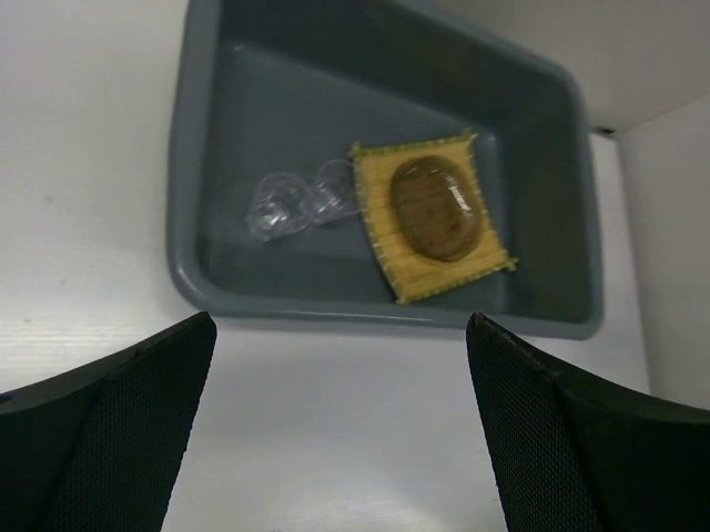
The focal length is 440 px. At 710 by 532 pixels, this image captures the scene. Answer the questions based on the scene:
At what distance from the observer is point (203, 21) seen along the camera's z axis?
1.154 ft

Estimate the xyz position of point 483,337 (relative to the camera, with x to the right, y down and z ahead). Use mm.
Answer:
(37, 20, 127)

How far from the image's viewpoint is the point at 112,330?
414mm

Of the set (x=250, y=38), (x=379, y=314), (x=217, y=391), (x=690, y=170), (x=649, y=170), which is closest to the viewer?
(x=379, y=314)

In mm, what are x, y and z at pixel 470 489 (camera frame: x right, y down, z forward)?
(153, 291, 573)

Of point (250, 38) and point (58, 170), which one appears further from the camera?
point (250, 38)

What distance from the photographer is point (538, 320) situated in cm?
47.9

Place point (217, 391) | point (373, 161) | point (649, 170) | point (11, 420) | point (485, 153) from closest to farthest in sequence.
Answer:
point (11, 420)
point (217, 391)
point (373, 161)
point (485, 153)
point (649, 170)

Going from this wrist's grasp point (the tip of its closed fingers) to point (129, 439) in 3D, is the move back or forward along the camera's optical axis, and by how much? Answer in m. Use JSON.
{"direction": "back", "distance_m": 0.057}

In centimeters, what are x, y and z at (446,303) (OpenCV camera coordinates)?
(12.5, 4.5, 59.9)

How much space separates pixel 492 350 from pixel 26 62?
51.7cm

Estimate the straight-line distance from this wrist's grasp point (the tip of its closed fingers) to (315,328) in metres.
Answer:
0.367

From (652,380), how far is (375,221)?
0.642 meters

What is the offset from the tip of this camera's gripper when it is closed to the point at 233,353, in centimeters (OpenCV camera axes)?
(-12.3, 7.1, 31.3)

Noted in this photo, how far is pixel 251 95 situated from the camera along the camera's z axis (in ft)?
1.697

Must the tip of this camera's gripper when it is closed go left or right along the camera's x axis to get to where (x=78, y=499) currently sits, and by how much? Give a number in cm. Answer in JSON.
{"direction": "left", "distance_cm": 4.3}

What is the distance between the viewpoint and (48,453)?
69 mm

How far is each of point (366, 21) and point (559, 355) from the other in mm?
564

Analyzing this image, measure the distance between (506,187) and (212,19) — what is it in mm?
482

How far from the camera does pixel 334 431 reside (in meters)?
0.499

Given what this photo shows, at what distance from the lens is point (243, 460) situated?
0.448 m

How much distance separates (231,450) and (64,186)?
0.308 m

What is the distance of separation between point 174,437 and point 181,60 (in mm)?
322

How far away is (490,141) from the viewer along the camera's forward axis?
69.0 cm

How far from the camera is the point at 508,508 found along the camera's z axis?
107 mm

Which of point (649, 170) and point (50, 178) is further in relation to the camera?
point (649, 170)

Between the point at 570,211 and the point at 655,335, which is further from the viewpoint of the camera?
the point at 655,335
